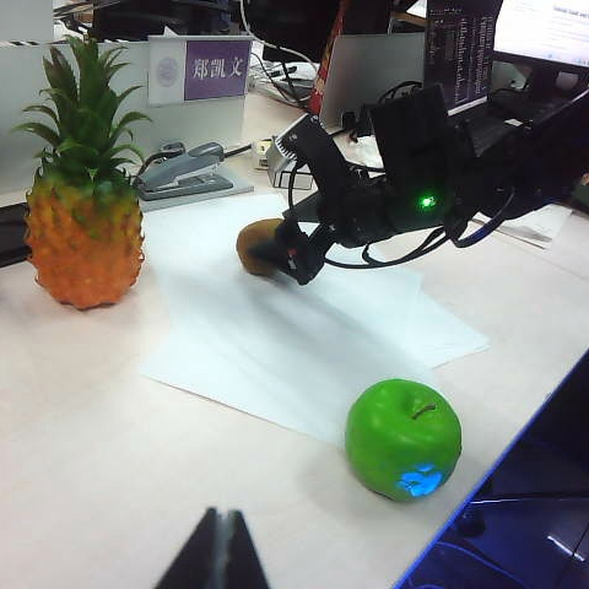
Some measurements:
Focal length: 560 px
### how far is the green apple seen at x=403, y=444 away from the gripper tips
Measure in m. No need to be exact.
0.29m from the fingertips.

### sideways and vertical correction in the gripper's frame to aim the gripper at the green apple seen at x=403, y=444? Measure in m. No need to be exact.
Go 0.09m to the right and 0.18m down.

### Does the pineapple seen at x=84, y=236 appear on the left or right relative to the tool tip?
Confirmed: left.

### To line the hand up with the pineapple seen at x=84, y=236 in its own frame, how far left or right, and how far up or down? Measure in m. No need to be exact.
Go 0.16m to the left and 0.10m down.

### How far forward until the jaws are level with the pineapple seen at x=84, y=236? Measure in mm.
365mm from the fingertips.

